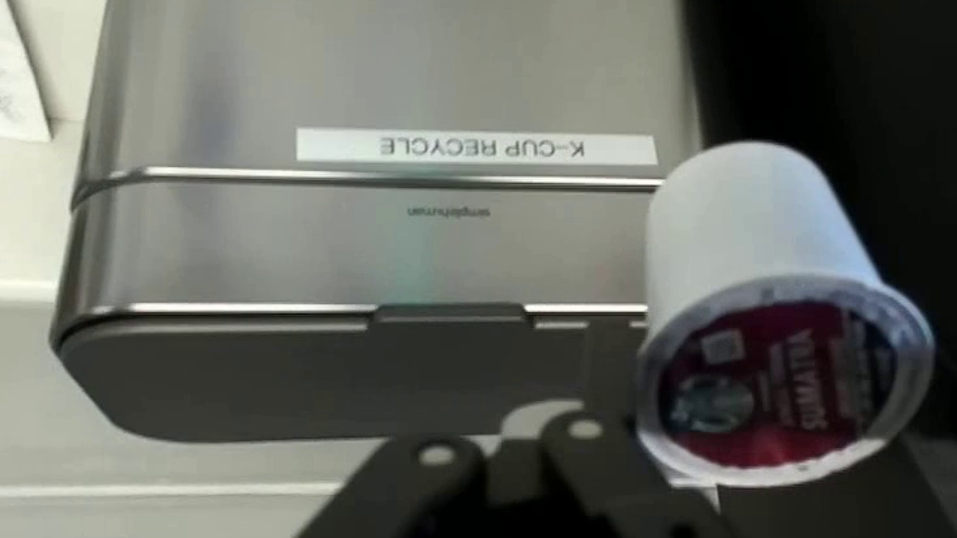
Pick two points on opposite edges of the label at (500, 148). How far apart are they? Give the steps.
Real size ≈ 11.9 cm
Edge pixels: (295, 145), (655, 152)
Apparent size = √((655 − 295)² + (152 − 145)²) = 360 px
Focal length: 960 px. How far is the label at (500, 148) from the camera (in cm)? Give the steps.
Distance from the camera = focal length × real size / apparent size = 960 × 11.9 / 360 = 31.7 cm
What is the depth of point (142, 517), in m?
0.459
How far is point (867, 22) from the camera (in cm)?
31.0
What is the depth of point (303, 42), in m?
0.324
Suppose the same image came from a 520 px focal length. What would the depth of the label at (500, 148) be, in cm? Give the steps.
Distance from the camera = focal length × real size / apparent size = 520 × 11.9 / 360 = 17.2 cm
